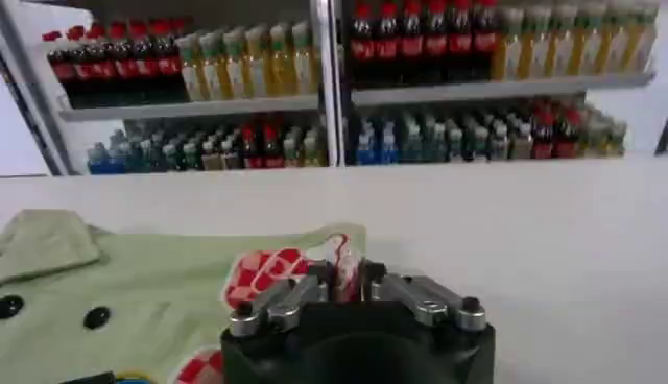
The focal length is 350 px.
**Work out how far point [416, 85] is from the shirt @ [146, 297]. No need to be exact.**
approx 990 millimetres

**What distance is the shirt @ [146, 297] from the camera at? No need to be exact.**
I'd say 244 millimetres.

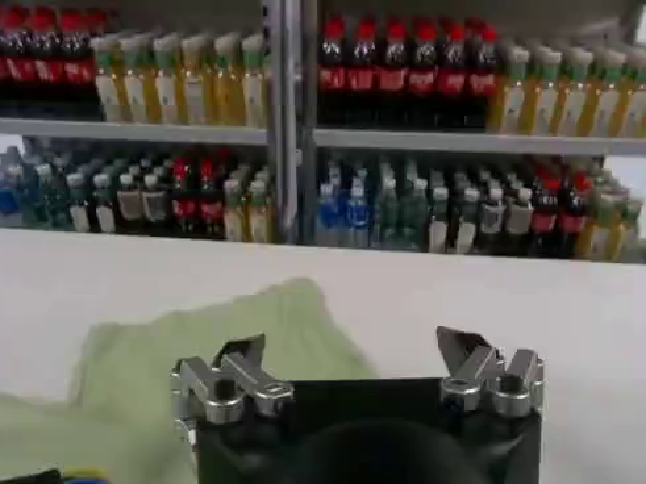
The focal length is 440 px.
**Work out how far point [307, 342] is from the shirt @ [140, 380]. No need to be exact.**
approx 106 millimetres

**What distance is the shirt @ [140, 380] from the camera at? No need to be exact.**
I'd say 265 millimetres.

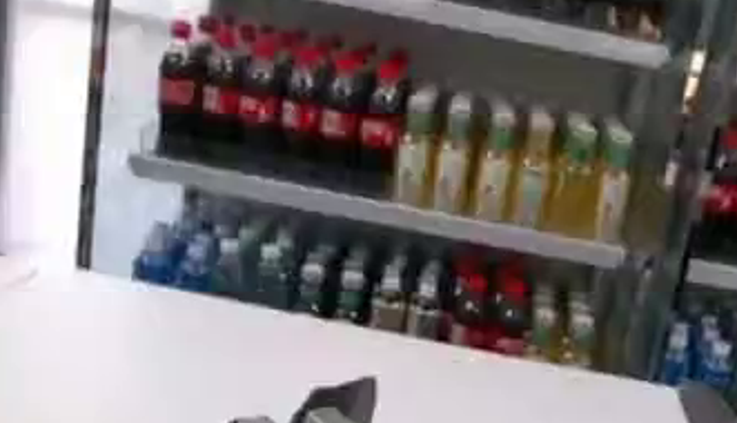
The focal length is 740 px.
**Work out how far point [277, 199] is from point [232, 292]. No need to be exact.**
approx 193 millimetres

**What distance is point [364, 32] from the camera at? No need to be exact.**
I'd say 1536 millimetres.

